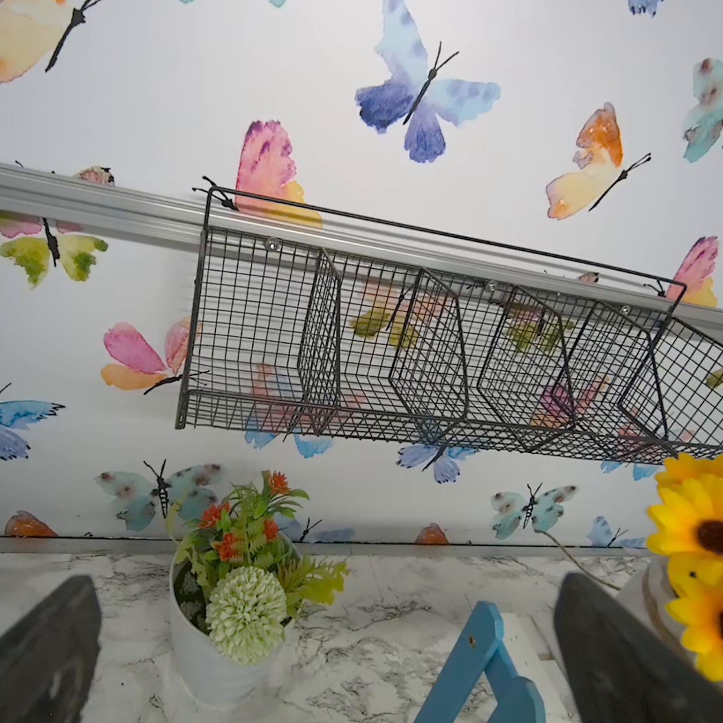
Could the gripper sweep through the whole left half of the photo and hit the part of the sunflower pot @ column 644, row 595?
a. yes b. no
b.
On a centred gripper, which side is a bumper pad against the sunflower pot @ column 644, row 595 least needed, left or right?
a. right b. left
b.
